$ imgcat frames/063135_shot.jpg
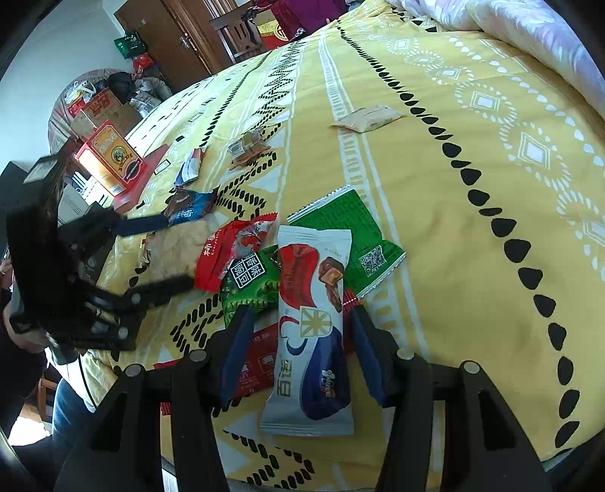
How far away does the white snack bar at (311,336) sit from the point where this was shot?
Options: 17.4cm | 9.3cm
9.3cm
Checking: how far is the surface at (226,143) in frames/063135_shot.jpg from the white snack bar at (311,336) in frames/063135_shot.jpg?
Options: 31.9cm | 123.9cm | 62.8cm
31.9cm
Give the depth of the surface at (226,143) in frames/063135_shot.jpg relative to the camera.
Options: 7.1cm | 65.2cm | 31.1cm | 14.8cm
31.1cm
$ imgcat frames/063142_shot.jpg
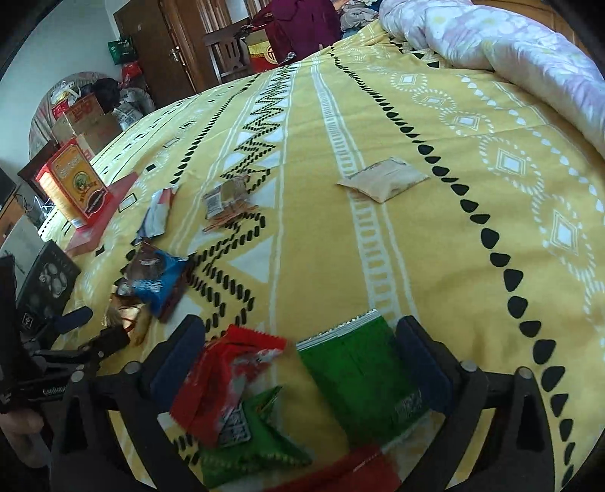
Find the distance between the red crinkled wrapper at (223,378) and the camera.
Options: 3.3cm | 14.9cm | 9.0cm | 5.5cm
9.0cm
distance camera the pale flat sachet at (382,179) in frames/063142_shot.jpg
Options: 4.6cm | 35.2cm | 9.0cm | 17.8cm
17.8cm
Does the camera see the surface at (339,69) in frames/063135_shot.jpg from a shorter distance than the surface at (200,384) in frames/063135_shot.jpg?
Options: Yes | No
No
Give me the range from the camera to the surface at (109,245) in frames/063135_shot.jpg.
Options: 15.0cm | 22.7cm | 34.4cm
15.0cm
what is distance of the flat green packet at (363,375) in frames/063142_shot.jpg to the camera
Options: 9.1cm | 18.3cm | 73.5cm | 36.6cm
9.1cm
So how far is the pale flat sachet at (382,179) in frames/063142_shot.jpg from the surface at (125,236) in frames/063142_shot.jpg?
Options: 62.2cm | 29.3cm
29.3cm
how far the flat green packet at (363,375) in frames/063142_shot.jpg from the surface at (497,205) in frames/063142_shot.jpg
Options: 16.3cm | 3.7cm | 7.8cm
16.3cm
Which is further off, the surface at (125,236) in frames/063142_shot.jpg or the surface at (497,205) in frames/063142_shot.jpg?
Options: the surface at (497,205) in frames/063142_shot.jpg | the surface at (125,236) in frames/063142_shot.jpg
the surface at (125,236) in frames/063142_shot.jpg
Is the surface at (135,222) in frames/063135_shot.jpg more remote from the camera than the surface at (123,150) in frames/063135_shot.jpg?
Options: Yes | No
No
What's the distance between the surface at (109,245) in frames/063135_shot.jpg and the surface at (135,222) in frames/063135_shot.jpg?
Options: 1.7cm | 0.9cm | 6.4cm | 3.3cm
3.3cm
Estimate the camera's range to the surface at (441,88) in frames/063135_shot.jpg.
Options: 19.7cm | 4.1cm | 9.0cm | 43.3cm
19.7cm
